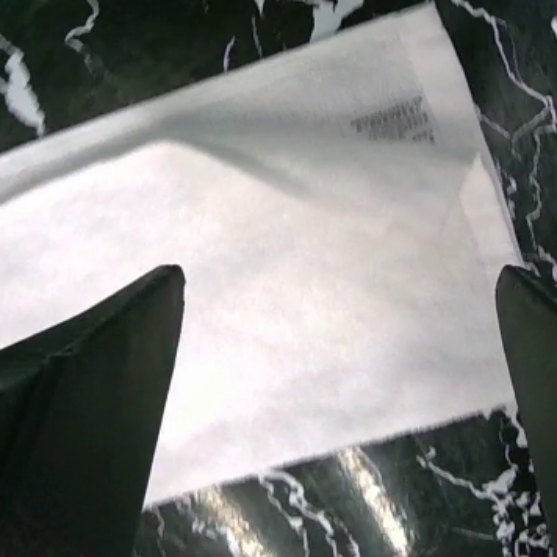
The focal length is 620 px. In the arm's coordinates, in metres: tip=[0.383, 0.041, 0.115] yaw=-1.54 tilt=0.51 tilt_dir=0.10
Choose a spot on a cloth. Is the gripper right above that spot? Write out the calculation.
Cloth: at (316, 186)
Going straight down, the gripper lands at: (351, 163)
Offset right in the image ≈ -0.014 m
Offset up in the image ≈ -0.010 m
Image right, in the arm's axes = (cos(yaw), sin(yaw)) = (cos(-1.54), sin(-1.54)) = (0.031, -1.000)
Image up, in the arm's axes = (-sin(yaw), cos(yaw)) = (1.000, 0.031)
Move = offset right · image right + offset up · image up = -0.014 · (0.031, -1.000) + (-0.010) · (1.000, 0.031) = (-0.010, 0.014) m
Goal = tip + move = (0.383, 0.041) + (-0.010, 0.014) = (0.373, 0.055) m
Length of the move = √((-0.010)² + 0.014²) = 0.017 m
Lined up (within 0.02 m)? 0.017 < 0.02, so yes
